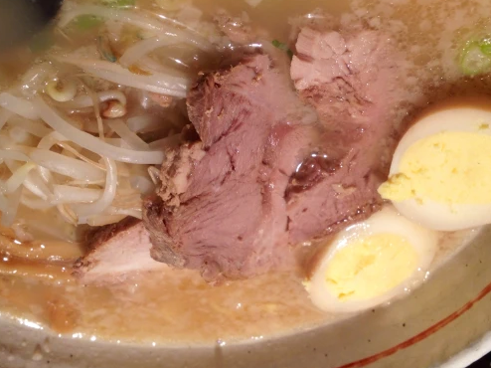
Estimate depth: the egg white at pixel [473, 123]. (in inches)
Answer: 10.0 inches
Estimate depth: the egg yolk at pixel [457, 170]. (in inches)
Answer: 10.3 inches
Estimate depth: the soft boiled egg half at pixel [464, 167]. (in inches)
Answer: 10.3 inches
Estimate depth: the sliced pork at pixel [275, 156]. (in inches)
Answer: 10.9 inches
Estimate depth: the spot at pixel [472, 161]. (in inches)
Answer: 10.3 inches
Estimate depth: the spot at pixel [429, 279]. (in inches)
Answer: 12.2 inches
